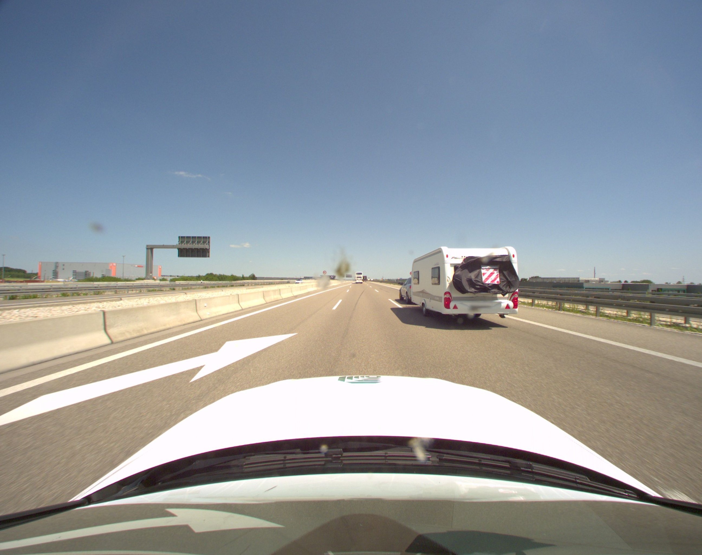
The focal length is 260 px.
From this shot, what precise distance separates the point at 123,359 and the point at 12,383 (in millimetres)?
1310

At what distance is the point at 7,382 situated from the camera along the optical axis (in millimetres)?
3887

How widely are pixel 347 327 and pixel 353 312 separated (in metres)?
3.63

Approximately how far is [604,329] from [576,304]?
5.77 m

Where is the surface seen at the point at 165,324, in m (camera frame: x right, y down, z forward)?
(-5.90, 1.49, 8.12)

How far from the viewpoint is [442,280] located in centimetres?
830

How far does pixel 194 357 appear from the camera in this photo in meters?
5.13

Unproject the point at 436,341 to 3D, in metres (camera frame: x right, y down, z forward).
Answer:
(1.96, 1.55, 6.36)

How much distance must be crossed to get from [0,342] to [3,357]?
0.25 meters

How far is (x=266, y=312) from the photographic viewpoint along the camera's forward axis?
11977 millimetres

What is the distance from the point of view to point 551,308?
14.0 meters

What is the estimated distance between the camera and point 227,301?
12.2m

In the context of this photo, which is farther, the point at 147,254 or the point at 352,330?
the point at 147,254

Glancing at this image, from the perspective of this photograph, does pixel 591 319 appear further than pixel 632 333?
Yes

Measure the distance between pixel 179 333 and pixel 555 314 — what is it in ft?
45.5

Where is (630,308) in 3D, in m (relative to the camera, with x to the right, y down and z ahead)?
(9.70, 1.15, 9.30)

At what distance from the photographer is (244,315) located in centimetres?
1095

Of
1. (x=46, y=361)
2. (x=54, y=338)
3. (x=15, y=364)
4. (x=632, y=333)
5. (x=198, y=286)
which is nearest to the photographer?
(x=15, y=364)

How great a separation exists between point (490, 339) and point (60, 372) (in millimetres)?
8493

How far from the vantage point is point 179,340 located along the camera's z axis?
6.49m

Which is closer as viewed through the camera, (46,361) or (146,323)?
(46,361)

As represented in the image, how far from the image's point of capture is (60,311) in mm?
6629

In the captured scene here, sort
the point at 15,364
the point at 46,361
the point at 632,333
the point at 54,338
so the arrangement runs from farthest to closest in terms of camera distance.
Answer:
the point at 632,333 → the point at 54,338 → the point at 46,361 → the point at 15,364
